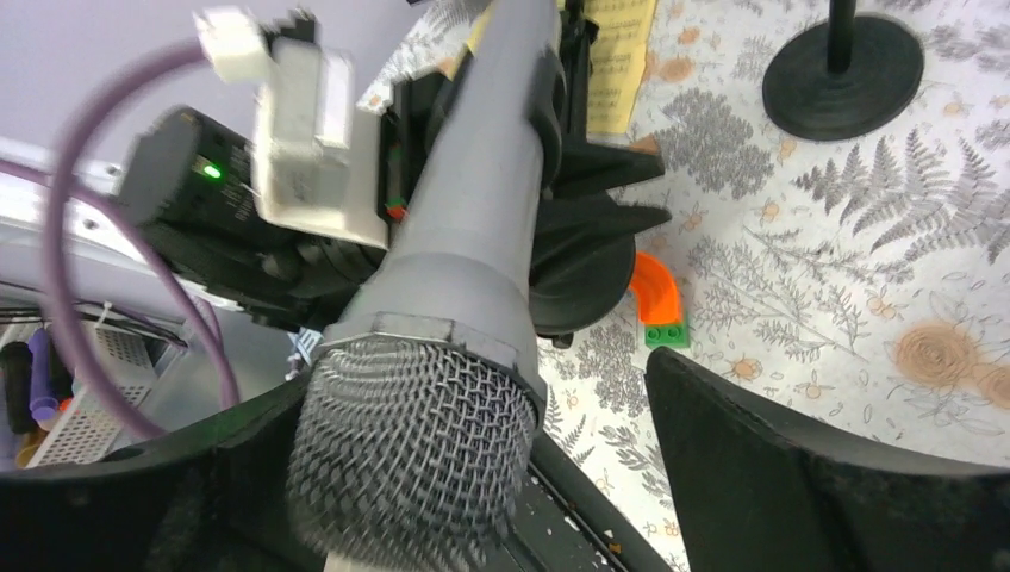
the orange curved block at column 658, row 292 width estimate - 3.3 cm
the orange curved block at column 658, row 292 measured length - 6.3 cm
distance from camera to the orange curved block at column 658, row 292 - 42.0 cm
